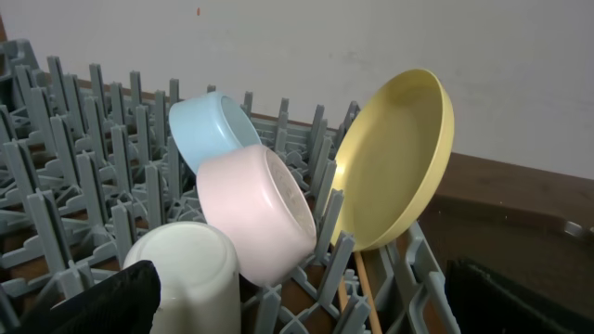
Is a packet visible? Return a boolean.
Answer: False
